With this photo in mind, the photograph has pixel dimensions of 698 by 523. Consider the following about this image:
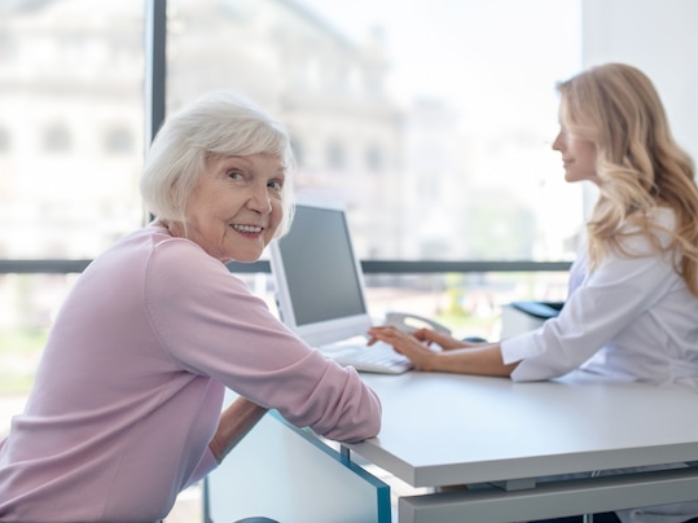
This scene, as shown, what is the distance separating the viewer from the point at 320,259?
2061 mm

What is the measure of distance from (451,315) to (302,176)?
95 centimetres

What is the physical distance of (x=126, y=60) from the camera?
9.01 feet

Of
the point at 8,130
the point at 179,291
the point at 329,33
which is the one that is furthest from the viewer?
the point at 329,33

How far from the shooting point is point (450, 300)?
11.0 ft

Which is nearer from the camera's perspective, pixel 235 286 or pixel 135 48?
pixel 235 286

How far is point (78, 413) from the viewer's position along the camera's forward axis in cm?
110

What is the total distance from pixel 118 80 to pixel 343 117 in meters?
0.91

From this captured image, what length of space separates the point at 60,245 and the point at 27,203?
0.19 metres

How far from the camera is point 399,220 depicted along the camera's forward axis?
3220mm

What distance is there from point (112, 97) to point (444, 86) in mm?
1442

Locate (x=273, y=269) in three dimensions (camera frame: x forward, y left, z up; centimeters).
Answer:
(180, 18, -2)

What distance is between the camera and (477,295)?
3.43 meters

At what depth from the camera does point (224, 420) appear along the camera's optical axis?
4.86 ft

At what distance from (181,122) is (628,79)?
1179 millimetres

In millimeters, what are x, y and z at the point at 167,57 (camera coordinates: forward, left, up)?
(2732, 668, 753)

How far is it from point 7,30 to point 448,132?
1.81 m

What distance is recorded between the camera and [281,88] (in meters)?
3.01

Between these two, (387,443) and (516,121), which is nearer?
(387,443)

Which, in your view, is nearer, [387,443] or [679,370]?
[387,443]

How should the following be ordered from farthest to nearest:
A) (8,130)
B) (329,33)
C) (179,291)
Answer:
(329,33) → (8,130) → (179,291)

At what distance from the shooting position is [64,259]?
2.52m

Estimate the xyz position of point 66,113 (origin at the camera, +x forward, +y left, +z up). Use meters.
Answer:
(2.67, 1.01, 0.53)
